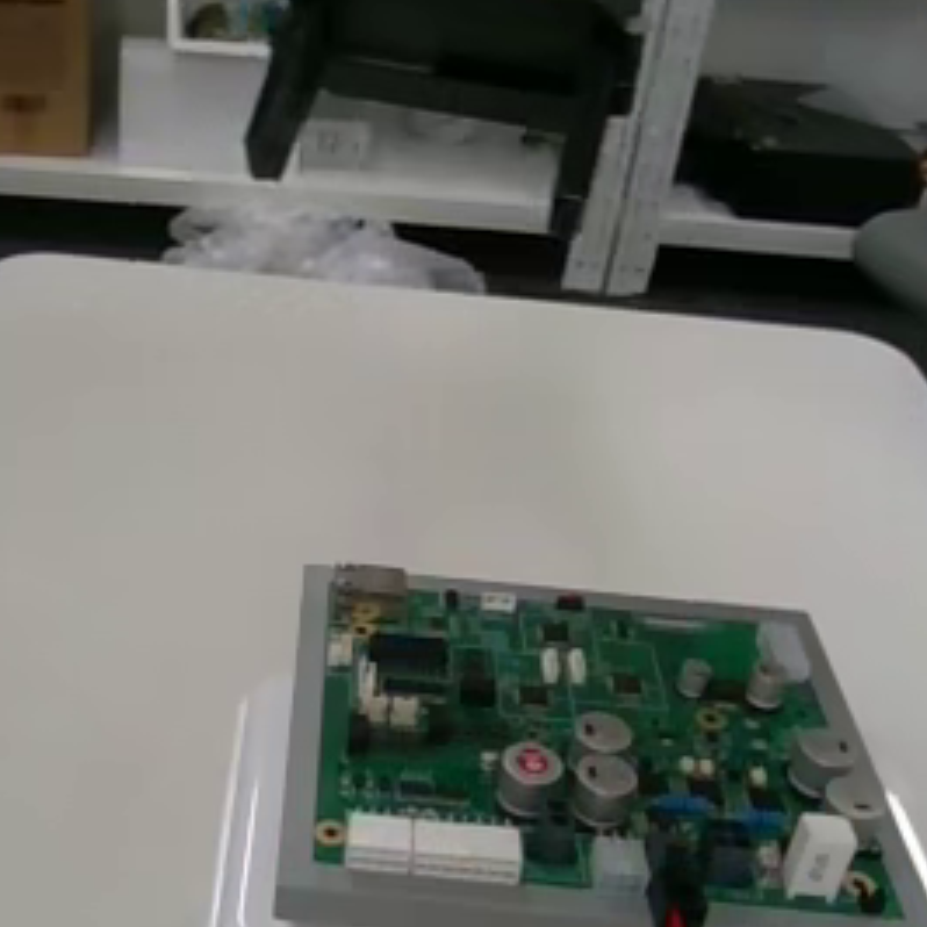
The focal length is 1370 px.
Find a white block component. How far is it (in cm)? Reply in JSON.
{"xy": [817, 855], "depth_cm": 39.4}
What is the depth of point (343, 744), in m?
0.450
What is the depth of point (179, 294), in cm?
110.6
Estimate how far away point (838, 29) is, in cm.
288.7
